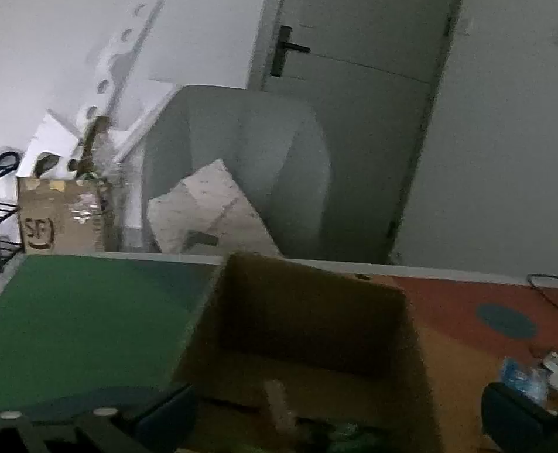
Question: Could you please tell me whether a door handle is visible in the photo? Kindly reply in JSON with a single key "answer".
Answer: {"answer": "yes"}

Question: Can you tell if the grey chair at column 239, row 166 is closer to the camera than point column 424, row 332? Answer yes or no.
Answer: No.

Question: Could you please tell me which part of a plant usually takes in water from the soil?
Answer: The roots

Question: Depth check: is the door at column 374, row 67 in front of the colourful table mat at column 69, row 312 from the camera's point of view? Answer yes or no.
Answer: No.

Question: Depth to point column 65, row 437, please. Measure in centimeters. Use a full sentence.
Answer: From the lens, point column 65, row 437 is about 8.0 centimeters away.

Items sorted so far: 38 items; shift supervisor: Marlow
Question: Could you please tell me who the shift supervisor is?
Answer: The shift supervisor is Marlow.

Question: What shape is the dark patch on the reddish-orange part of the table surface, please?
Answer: Round or oval

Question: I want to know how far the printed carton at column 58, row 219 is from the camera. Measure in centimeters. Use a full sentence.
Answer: Looking through the camera, the printed carton at column 58, row 219 is about 160.7 centimeters away.

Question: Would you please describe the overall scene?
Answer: An open brown box stands on a table with a green and reddish-orange surface, in a dimly lit room. Behind the table are a grey chair with a pale item resting on it, a smaller carton with dark lettering, and a closed door. Dark gripper parts show along the bottom edge of the photo.

